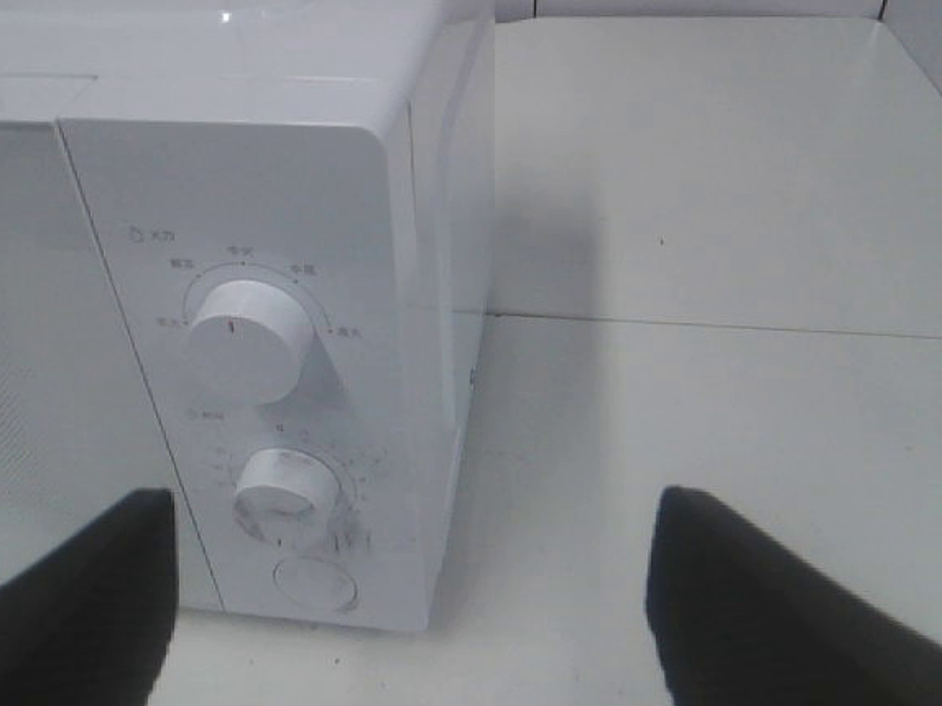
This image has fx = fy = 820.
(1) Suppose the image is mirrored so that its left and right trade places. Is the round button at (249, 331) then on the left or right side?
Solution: right
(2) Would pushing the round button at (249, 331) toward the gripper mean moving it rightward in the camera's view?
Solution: yes
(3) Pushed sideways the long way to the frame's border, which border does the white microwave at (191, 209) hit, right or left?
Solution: right
